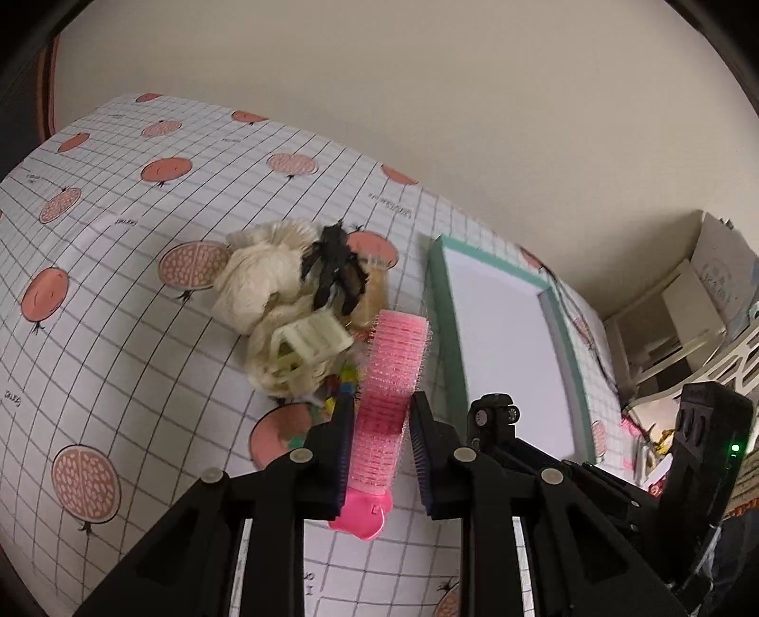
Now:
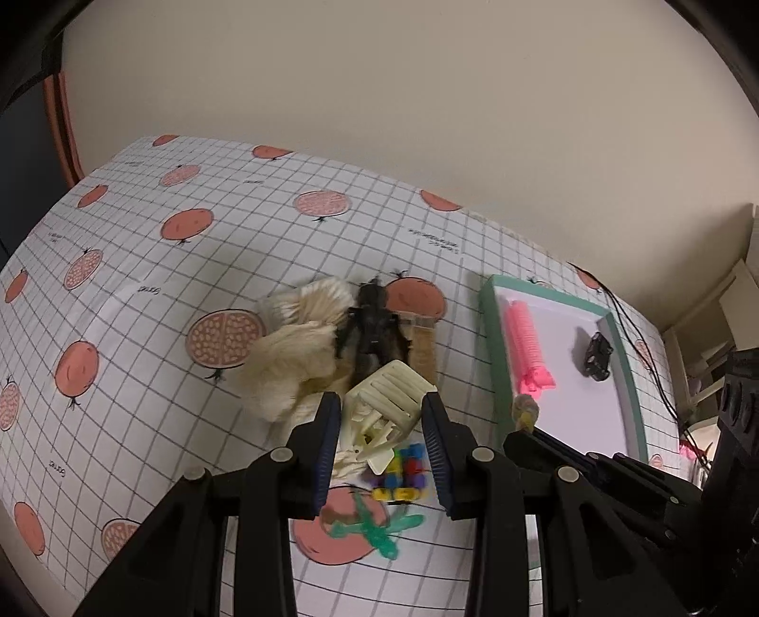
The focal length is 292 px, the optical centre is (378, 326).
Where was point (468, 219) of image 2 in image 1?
[423, 193]
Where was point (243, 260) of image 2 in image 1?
[217, 202]
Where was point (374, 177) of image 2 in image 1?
[340, 148]
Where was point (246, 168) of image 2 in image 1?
[225, 128]
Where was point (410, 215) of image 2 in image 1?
[370, 182]
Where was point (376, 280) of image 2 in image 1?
[339, 224]
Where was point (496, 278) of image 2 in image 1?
[446, 241]
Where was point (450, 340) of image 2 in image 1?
[401, 284]
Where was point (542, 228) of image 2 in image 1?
[491, 210]
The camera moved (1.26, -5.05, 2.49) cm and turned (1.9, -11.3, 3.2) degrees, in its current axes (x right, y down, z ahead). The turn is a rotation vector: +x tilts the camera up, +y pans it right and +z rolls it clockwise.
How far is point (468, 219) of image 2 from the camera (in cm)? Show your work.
Same point in image 1: (423, 193)
Lens distortion: too large to triangulate
Depth by eye ~ 40.1 cm
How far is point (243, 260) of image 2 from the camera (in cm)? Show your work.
Same point in image 1: (217, 202)
Lens distortion: too large to triangulate
Depth by eye ~ 27.7 cm
